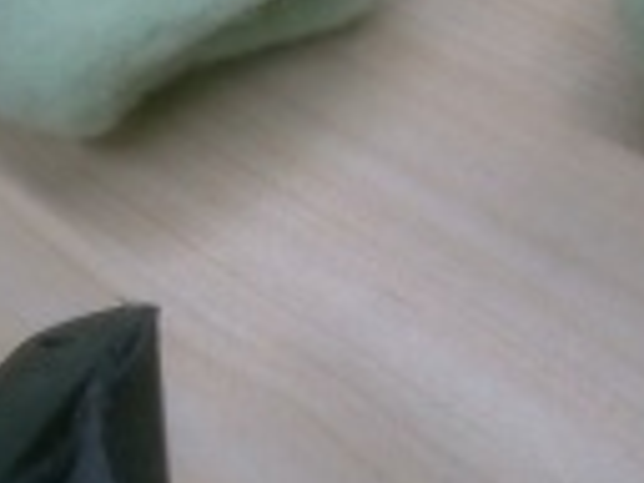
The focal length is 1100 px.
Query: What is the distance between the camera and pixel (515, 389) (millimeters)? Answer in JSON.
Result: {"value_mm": 141}
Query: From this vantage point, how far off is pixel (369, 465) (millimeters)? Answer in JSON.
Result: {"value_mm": 140}
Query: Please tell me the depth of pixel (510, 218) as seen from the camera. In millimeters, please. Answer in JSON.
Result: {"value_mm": 156}
